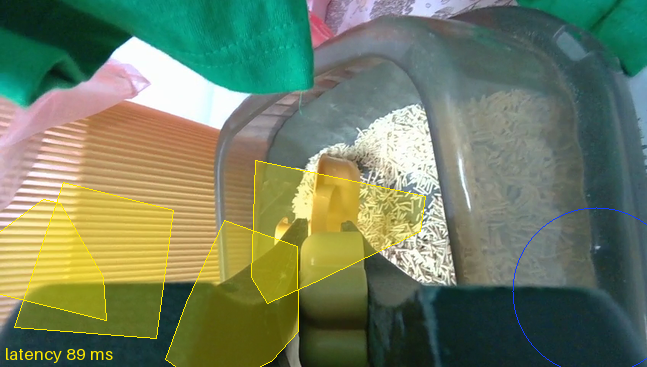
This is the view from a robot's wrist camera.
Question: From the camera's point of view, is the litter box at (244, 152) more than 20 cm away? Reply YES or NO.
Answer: YES

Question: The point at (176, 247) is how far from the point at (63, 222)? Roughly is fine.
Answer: Close to 8 cm.

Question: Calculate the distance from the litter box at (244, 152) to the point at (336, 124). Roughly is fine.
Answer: Best guess: 8 cm.

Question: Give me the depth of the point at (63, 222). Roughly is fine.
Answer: It's 23 cm away.

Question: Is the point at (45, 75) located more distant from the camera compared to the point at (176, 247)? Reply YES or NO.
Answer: NO

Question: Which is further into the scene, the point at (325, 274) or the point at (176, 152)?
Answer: The point at (176, 152).

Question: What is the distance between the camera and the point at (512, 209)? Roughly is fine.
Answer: Approximately 10 cm.

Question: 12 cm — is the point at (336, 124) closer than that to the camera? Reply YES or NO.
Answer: NO

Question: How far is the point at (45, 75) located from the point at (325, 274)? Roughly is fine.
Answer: It comes to 9 cm.

